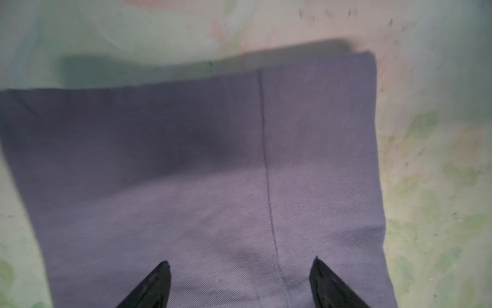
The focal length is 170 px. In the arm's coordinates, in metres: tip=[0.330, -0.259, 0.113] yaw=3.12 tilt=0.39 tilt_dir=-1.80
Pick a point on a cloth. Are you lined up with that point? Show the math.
Cloth: at (253, 212)
Going straight down, the gripper lands at: (235, 213)
Gap right in the picture ≈ 0.017 m
Gap up in the picture ≈ 0.001 m
Picture right, in the arm's axes = (cos(yaw), sin(yaw)) = (cos(3.12), sin(3.12)) = (-1.000, 0.022)
Picture up, in the arm's axes = (-sin(yaw), cos(yaw)) = (-0.022, -1.000)
Move = gap right * picture right + gap up * picture up = 0.017 * (-1.000, 0.022) + 0.001 * (-0.022, -1.000) = (-0.017, -0.001) m
Target = tip + move = (0.330, -0.259) + (-0.017, -0.001) = (0.313, -0.260) m
Distance to move = sqrt((-0.017)^2 + (-0.001)^2) = 0.017 m
Lined up (within 0.02 m)? 0.017 < 0.02, so yes
